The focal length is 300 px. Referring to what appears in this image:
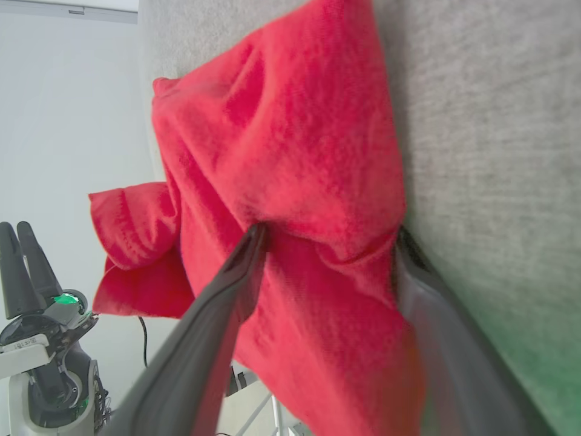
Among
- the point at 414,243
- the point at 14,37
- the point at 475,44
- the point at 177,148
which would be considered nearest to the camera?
the point at 475,44

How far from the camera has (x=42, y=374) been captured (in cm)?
26.8

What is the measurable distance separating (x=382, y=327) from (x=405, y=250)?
0.089 ft

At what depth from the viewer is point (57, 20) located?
2.733 feet

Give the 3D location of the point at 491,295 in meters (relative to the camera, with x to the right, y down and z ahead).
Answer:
(0.048, 0.019, 0.065)

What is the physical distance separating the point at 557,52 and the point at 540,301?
0.156 ft

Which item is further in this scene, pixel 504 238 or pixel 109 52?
pixel 109 52

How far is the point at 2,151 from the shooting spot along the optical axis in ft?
2.742

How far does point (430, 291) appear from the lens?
0.240 ft

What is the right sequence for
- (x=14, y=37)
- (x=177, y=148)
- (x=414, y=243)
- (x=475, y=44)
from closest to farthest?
(x=475, y=44) → (x=414, y=243) → (x=177, y=148) → (x=14, y=37)

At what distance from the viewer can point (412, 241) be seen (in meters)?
0.085

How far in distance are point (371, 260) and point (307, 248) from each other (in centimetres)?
2.4

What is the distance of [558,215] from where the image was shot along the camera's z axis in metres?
0.048

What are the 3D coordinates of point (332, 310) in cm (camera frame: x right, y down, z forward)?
(1.4, 3.0, 9.7)

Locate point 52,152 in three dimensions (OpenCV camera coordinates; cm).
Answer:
(-67.0, -18.4, 88.4)

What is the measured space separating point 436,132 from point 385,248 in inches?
1.46

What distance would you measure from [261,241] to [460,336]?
65mm

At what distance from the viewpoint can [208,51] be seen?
157mm

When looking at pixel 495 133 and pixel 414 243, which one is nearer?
pixel 495 133

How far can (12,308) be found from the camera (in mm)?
268

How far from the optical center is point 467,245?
68 mm

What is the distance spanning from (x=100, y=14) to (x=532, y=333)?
3.815 ft

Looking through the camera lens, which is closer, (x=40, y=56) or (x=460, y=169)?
(x=460, y=169)
